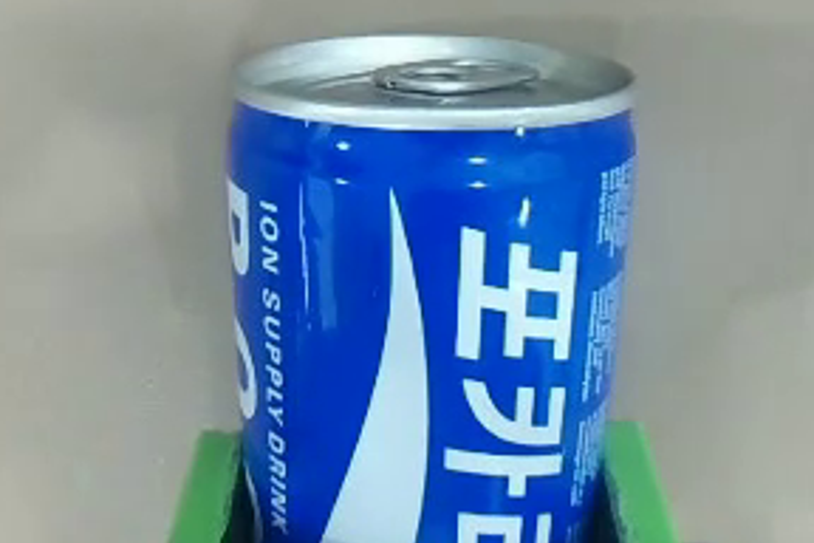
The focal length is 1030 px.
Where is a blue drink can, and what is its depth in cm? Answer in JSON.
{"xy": [428, 182], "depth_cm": 10.5}
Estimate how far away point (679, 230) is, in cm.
16.1
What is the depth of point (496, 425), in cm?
11.3
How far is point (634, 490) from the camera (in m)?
0.124
